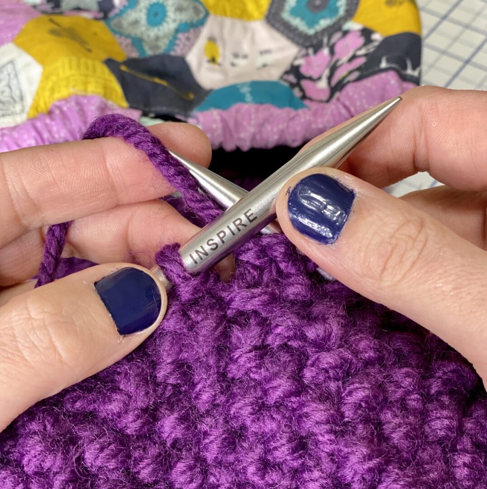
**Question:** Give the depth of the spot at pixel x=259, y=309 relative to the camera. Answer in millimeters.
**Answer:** 189 mm

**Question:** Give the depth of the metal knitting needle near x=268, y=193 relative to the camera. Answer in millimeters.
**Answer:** 188 mm

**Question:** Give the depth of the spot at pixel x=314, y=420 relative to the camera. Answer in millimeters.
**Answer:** 182 mm

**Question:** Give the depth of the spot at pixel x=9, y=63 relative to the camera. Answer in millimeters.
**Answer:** 276 mm

